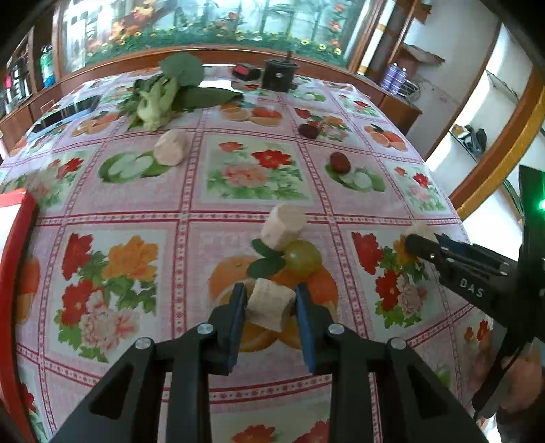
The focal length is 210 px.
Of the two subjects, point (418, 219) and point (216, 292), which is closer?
point (216, 292)

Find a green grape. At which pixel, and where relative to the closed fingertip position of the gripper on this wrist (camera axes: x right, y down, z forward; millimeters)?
[301,257], offset (21, -20, 3)

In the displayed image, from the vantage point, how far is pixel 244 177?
0.602ft

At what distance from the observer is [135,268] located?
0.119m

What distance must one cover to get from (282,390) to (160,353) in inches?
3.06

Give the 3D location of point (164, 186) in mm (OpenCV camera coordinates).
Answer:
(-89, -41, 159)

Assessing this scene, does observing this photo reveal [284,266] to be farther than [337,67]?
No

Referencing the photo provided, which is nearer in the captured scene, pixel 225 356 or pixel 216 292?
pixel 225 356

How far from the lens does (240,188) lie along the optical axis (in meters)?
0.175

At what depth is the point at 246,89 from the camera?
31.5cm

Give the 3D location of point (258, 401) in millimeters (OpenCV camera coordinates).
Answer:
(-6, 98, 94)

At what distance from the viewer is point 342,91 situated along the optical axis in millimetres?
398

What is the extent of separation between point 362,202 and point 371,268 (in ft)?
0.249

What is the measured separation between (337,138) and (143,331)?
1.035 feet

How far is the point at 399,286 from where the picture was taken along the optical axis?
6.21 inches

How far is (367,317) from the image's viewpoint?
0.137 metres

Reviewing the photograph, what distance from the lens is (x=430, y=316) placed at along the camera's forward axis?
0.480 feet

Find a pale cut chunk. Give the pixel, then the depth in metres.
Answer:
(270, 309), 0.109 metres

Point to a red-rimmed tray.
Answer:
(17,239)

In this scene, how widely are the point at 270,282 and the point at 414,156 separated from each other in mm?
361
